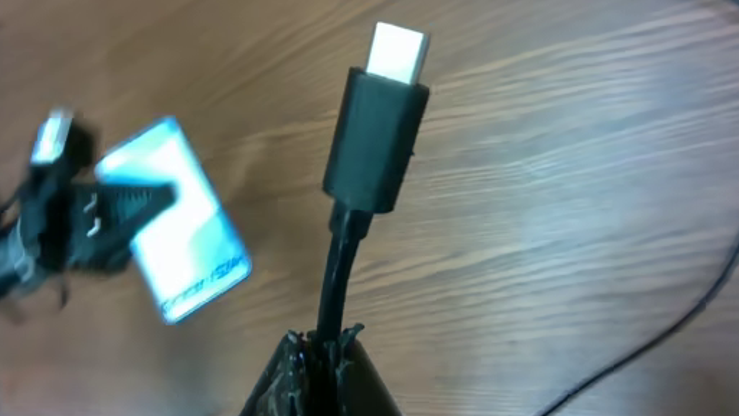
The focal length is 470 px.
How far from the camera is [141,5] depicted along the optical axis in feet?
2.14

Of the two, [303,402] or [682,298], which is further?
[682,298]

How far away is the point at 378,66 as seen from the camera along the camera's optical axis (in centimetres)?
8.0

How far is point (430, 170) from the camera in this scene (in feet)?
1.47

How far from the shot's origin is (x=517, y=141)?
0.41 metres

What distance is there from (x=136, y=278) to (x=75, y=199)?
334mm

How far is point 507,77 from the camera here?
1.370 ft

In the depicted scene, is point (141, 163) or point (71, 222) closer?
point (71, 222)

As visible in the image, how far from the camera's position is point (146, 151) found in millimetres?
367

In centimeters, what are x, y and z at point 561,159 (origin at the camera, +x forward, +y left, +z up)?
(39.7, -15.7, 4.1)

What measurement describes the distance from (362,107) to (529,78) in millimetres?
369

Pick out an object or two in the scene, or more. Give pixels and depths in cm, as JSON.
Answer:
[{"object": "phone", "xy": [183, 222], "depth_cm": 35.6}]

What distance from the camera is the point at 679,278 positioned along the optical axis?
36.0 cm

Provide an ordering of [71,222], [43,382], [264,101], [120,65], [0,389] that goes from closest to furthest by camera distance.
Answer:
[71,222], [264,101], [120,65], [43,382], [0,389]

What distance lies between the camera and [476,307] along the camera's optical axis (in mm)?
426

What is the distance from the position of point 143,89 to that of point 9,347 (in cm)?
55.1

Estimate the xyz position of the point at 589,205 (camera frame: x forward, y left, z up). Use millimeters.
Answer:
(387, -175, 3)

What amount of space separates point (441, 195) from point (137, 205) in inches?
10.34
